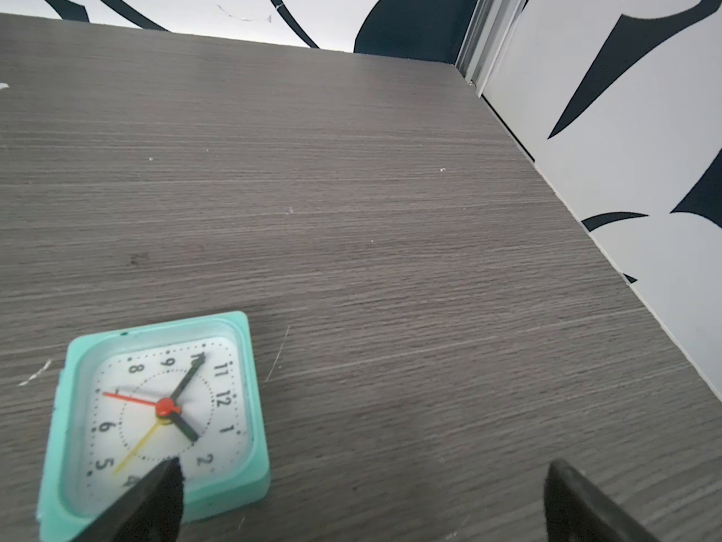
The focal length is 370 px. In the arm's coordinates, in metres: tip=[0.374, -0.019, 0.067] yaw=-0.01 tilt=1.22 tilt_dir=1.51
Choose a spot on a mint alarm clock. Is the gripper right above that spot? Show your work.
Mint alarm clock: pixel (159, 418)
Where the gripper would land: (351, 523)
Offset right in the image ≈ -0.068 m
Offset up in the image ≈ 0.019 m
Image right, in the arm's axes = (cos(yaw), sin(yaw)) = (cos(-0.01), sin(-0.01)) = (1.000, -0.010)
Image up, in the arm's axes = (-sin(yaw), cos(yaw)) = (0.010, 1.000)
Move = offset right × image right + offset up × image up = -0.068 × (1.000, -0.010) + 0.019 × (0.010, 1.000) = (-0.068, 0.020) m
New position = tip + move = (0.374, -0.019) + (-0.068, 0.020) = (0.306, 0.001) m
Distance to move = √((-0.068)² + 0.020²) = 0.071 m
Lined up (within 0.02 m)? 0.071 ≥ 0.02, so no
